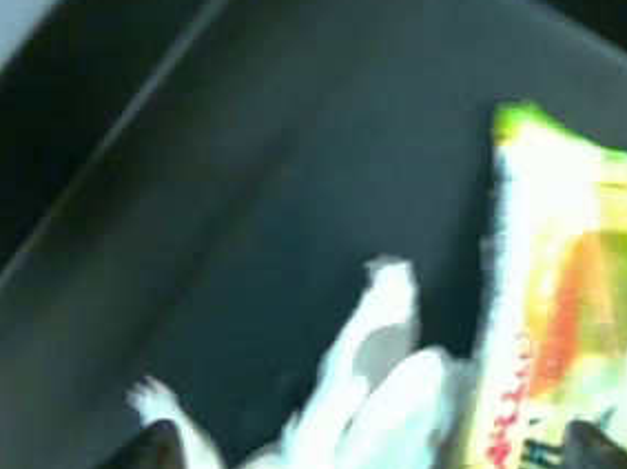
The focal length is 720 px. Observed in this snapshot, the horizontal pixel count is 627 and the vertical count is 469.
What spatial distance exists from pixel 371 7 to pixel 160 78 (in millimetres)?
63

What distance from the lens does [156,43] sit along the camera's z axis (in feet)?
0.665

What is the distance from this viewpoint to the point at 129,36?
0.193 m

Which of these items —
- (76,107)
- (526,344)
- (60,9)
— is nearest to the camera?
(526,344)

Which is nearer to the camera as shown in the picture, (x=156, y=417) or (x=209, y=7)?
(x=156, y=417)

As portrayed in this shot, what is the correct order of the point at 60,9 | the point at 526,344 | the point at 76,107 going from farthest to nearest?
the point at 76,107 → the point at 60,9 → the point at 526,344

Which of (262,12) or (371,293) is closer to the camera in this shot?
(371,293)

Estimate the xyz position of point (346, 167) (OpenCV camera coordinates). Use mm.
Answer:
(9, -18, 194)

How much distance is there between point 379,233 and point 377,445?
54 mm

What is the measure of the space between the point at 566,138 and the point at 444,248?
42mm

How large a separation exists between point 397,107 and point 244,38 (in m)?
0.049

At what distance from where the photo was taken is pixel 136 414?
0.190 m

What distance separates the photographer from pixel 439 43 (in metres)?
0.197

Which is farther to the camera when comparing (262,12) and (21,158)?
(262,12)

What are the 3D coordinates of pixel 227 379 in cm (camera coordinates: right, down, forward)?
(-2.2, 3.7, 18.8)

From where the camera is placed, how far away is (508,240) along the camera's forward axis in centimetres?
15.2

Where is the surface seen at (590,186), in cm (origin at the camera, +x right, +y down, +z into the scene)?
(6.4, -1.1, 16.0)

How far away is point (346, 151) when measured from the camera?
0.195 meters

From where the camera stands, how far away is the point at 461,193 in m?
0.188

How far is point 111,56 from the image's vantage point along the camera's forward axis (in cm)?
19.2

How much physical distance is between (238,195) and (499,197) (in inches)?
2.76

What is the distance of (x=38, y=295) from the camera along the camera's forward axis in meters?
0.201
